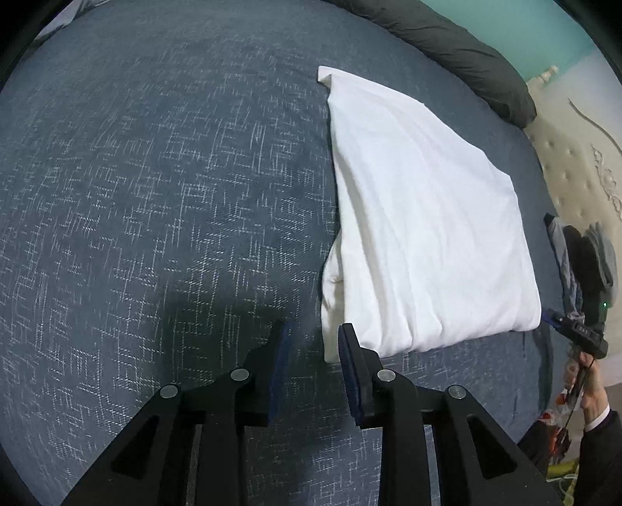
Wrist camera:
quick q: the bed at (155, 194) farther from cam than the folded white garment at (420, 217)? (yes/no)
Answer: No
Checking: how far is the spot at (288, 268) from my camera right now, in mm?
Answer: 154 mm
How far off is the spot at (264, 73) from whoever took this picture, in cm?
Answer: 19.5 cm
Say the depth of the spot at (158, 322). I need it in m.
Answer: 0.115 m
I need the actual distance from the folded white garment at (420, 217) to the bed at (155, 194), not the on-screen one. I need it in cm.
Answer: 21.4 cm
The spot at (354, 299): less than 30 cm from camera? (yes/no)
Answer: Yes
